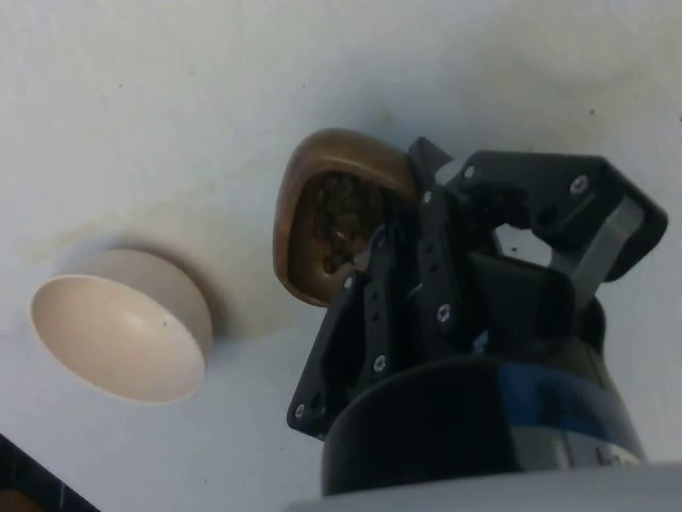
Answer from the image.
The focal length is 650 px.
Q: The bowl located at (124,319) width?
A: Approximately 4.4 inches
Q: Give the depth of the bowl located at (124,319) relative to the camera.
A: Approximately 18.5 inches
